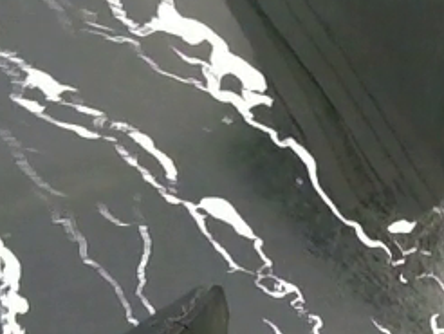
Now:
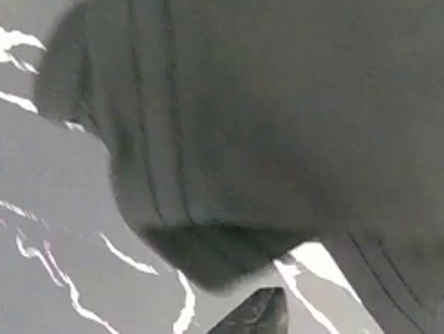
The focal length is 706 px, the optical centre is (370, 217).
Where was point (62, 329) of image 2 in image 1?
[75, 276]
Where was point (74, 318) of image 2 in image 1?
[83, 266]
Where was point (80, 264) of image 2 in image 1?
[87, 226]
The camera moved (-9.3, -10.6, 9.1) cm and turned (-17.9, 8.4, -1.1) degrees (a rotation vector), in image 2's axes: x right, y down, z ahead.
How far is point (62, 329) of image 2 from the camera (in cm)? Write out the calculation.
In image 1: (75, 276)
Lens distortion: small
With the camera's turn undone = (75, 276) rotated by (17.9, -8.4, 1.1) degrees = (-65, 40)
Shift in y = 40 − 329 = -289 px
Pixels from centre = 40 − 217 = -177 px
Depth = (focal length × move down − pixels from centre × move ahead) ÷ shift = (706 × (-10.6) − (-177) × 9.1) ÷ (-289) = (-7483.6 − (-1610.7)) ÷ (-289) = -5872.9 ÷ (-289) = 20.3 cm
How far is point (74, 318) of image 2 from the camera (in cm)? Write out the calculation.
In image 1: (83, 266)
Lens distortion: small
With the camera's turn undone = (83, 266) rotated by (17.9, -8.4, 1.1) degrees = (-57, 29)
Shift in y = 29 − 318 = -289 px
Pixels from centre = 29 − 217 = -188 px
Depth = (focal length × move down − pixels from centre × move ahead) ÷ shift = (706 × (-10.6) − (-188) × 9.1) ÷ (-289) = (-7483.6 − (-1710.8)) ÷ (-289) = -5772.8 ÷ (-289) = 20.0 cm
